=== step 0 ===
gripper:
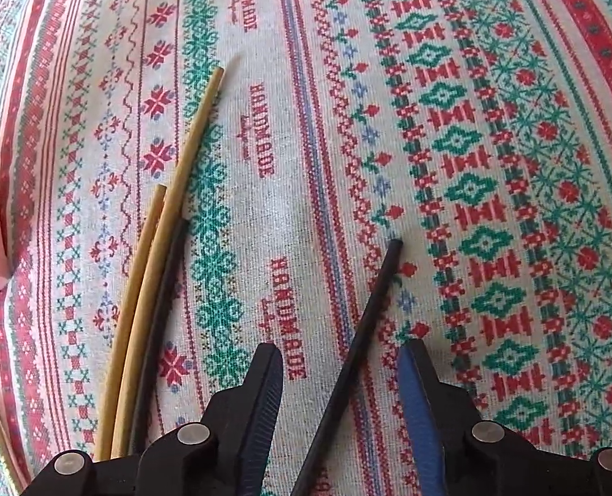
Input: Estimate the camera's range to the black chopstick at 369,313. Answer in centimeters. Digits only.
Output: 12.8
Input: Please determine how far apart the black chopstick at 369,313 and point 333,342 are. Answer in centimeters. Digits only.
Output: 1.5
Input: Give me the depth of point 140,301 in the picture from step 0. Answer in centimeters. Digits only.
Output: 15.3
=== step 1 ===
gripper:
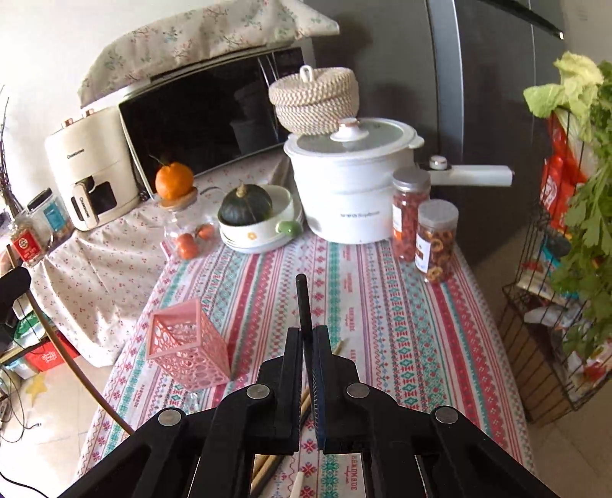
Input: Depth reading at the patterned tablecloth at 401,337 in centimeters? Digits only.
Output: 35.8
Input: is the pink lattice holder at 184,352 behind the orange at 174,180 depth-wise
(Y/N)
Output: N.
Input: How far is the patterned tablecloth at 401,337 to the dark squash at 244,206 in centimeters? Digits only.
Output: 35.2
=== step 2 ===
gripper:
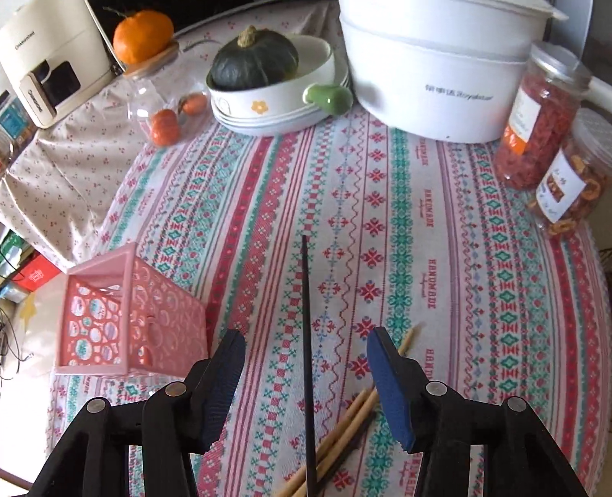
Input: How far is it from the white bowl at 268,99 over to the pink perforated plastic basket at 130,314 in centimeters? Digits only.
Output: 23.3
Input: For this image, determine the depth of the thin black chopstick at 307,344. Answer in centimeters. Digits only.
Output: 20.4
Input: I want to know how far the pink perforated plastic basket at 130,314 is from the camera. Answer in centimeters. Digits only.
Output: 13.1
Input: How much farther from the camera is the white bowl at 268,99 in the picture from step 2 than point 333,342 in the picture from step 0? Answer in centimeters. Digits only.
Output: 12.0
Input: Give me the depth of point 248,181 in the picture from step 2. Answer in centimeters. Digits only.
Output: 28.6
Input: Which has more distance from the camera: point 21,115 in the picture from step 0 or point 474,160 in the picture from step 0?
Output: point 21,115 in the picture from step 0
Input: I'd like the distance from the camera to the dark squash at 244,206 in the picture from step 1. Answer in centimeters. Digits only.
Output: 51.2
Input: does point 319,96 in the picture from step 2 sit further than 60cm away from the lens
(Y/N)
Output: N.
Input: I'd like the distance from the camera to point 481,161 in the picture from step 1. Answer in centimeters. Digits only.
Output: 57.0
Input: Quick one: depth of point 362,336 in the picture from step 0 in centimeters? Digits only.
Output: 12.8
